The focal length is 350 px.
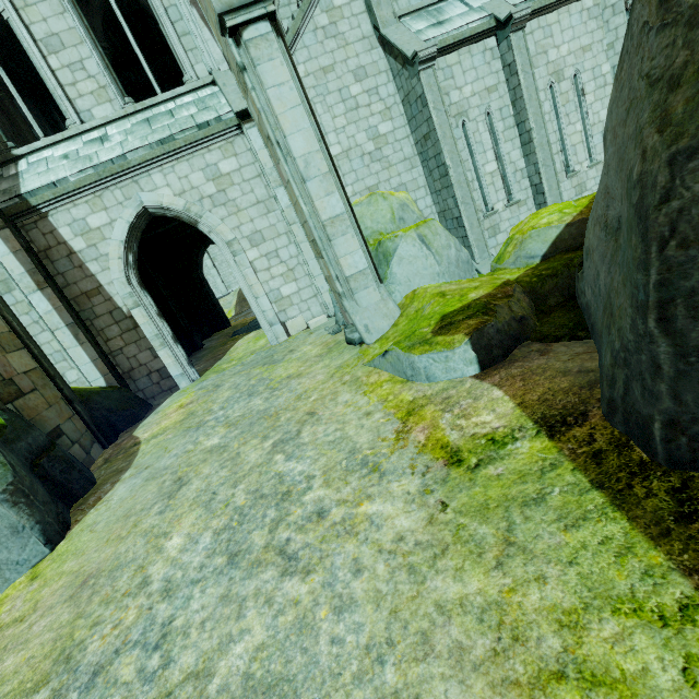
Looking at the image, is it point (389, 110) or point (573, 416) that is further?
point (389, 110)

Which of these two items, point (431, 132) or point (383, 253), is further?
point (431, 132)

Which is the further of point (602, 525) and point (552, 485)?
point (552, 485)

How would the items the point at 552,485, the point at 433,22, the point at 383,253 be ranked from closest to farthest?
the point at 552,485 < the point at 383,253 < the point at 433,22

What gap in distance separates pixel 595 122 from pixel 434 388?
13.7m

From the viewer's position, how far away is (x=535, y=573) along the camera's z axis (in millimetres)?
1950

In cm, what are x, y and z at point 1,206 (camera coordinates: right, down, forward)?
(-834, -342, 838)

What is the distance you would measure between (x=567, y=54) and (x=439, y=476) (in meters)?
15.0

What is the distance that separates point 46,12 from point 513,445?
13.8m

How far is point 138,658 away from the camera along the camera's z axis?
2531mm

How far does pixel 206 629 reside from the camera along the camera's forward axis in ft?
8.23

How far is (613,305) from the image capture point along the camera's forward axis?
289cm

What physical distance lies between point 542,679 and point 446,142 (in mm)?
12008

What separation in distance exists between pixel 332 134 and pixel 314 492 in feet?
37.2

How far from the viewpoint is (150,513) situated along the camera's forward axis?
436cm

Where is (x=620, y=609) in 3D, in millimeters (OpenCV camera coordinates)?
(1288, 1237, 1659)

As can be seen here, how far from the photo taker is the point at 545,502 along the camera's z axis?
231 centimetres

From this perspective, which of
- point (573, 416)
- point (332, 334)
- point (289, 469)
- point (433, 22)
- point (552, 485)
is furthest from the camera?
point (433, 22)

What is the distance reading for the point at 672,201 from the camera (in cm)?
181

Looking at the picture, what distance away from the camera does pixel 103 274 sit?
935 centimetres

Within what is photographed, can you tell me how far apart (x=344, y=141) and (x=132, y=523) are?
11586mm

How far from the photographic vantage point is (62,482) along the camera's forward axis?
5688 mm

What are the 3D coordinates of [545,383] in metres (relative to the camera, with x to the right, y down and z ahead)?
(1.93, 0.34, 3.44)
